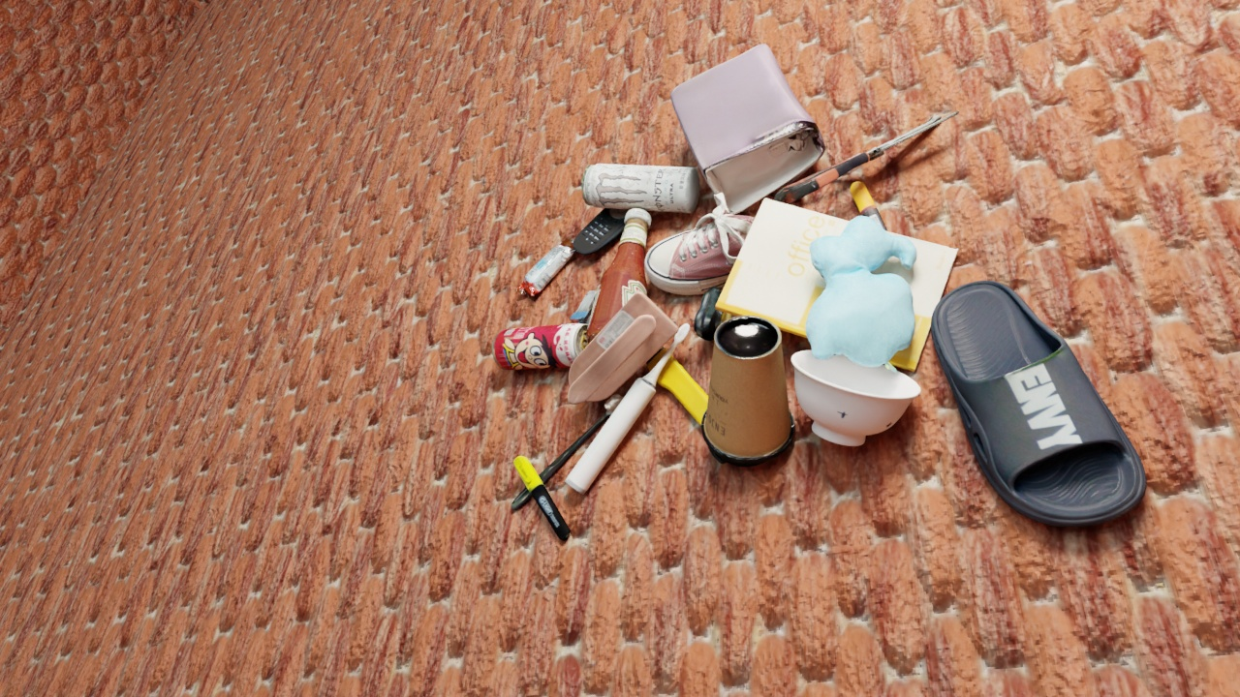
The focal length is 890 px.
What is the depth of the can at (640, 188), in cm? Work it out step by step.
Edges: (581, 185), (700, 189)
True size parallel to the image plane: about 15.3 cm
Size in pixels = sqrt((700 - 581)^2 + (189 - 185)^2) = 119 px
Depth = focal length * true size / size in pixels = 890 * 15.3 / 119 = 114.4 cm
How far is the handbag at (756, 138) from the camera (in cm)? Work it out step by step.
Edges: (709, 69), (781, 185)
True size parallel to the image plane: about 17.1 cm
Size in pixels = sqrt((781 - 709)^2 + (185 - 69)^2) = 137 px
Depth = focal length * true size / size in pixels = 890 * 17.1 / 137 = 111.1 cm
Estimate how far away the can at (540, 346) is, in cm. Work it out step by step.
Edges: (494, 351), (584, 343)
True size parallel to the image plane: about 11.3 cm
Size in pixels = sqrt((584 - 494)^2 + (351 - 343)^2) = 90 px
Depth = focal length * true size / size in pixels = 890 * 11.3 / 90 = 111.7 cm
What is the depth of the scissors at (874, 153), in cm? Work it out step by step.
Edges: (776, 200), (957, 113)
True size parallel to the image plane: about 22.4 cm
Size in pixels = sqrt((957 - 776)^2 + (200 - 113)^2) = 201 px
Depth = focal length * true size / size in pixels = 890 * 22.4 / 201 = 99.2 cm
